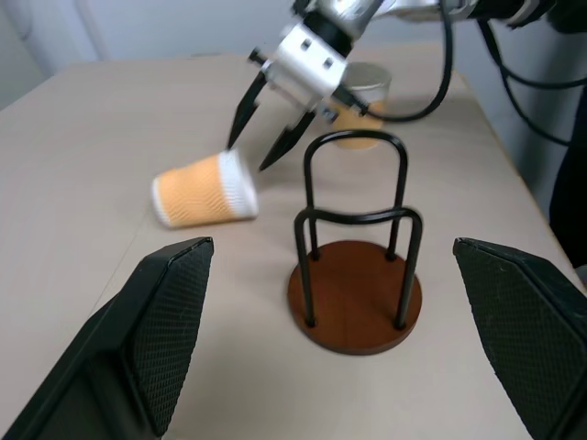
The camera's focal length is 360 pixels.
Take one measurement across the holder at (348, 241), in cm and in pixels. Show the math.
Actual size ≈ 6.5 cm
Endpoints: (296, 241), (419, 243)
Size in pixels = √((419 - 296)² + (243 - 241)²) = 123 px
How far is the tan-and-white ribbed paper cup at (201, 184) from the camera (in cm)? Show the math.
Actual size ≈ 5.9 cm
Endpoints: (196, 163), (211, 223)
Size in pixels = √((211 - 196)² + (223 - 163)²) = 62 px
Distance from the camera = focal length × actual size / size in pixels = 360 × 5.9 / 62 = 34.3 cm
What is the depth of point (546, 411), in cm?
6.6
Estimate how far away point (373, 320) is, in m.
0.251
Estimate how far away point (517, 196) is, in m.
0.343
